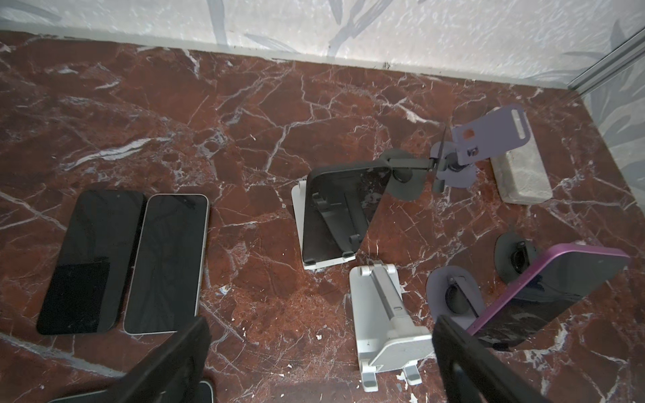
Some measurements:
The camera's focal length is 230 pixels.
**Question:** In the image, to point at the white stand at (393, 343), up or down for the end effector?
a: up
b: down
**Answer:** b

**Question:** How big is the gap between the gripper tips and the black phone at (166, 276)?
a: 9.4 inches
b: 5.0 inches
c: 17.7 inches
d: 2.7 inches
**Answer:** a

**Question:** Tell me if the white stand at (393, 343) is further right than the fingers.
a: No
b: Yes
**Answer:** b

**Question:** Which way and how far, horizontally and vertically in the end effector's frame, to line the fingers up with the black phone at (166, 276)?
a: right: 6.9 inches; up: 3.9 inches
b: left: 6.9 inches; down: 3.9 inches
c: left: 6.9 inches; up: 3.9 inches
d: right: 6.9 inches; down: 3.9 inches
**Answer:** b

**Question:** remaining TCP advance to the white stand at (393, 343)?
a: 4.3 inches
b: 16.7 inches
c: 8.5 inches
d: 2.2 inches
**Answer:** d

